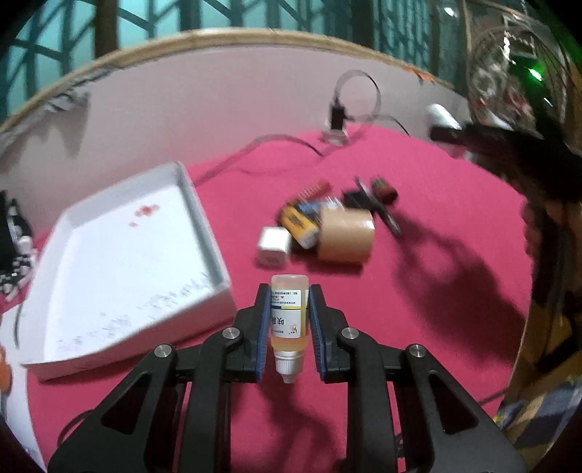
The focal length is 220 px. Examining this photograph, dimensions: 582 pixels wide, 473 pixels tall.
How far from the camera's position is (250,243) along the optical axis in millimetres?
247

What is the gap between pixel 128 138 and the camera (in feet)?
1.044

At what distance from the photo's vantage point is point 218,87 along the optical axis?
0.371 metres

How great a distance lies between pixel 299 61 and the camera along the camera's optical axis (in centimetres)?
43.0

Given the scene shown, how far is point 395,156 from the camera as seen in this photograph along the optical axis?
1.452 feet

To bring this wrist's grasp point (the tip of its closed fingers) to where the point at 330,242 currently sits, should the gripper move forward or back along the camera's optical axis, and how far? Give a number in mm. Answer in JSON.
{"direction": "forward", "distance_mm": 67}

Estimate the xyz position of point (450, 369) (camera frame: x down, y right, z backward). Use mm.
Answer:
(107, 132, -124)

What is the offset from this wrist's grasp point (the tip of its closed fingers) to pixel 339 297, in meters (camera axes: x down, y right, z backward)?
(0.017, 0.045, -0.060)

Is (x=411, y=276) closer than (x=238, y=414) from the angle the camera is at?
No

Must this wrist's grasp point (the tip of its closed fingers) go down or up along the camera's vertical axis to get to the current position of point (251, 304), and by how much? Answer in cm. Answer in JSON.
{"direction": "down", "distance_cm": 2.2}

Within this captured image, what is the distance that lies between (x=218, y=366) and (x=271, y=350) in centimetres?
10.4

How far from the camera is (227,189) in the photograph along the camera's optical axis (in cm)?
34.5

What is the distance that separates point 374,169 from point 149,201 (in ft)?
1.324

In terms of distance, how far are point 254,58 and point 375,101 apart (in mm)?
486

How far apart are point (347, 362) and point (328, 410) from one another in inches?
3.49

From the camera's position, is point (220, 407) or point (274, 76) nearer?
point (220, 407)

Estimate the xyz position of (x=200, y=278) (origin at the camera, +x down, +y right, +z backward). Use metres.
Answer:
(0.038, -0.084, -0.201)

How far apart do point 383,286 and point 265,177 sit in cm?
26.0

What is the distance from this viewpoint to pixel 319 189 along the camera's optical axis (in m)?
0.306

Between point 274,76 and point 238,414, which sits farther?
point 274,76

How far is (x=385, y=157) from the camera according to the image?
43.8 centimetres

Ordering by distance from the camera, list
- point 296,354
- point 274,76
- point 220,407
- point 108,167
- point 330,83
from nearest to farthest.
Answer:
point 220,407 < point 296,354 < point 108,167 < point 274,76 < point 330,83

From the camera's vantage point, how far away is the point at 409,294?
0.609ft

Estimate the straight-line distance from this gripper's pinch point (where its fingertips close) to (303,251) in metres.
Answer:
0.107

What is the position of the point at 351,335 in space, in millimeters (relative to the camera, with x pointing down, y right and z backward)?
(36, 23, -75)

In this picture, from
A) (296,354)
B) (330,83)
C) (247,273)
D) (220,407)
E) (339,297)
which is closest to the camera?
(220,407)

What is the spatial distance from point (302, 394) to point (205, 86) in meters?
0.506
